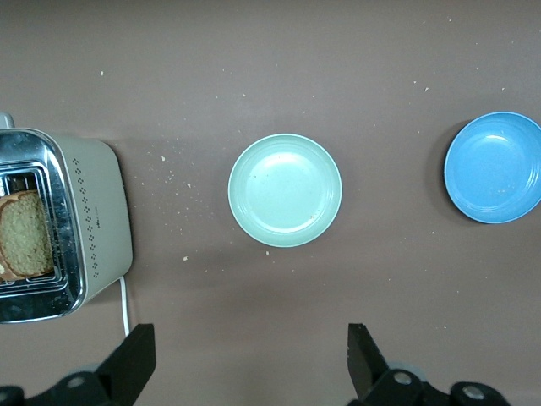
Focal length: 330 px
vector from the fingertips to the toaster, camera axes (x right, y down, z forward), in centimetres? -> (-25.2, -10.8, 26.0)
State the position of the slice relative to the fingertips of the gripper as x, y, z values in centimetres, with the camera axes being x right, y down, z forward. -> (-30.4, -1.4, 24.8)
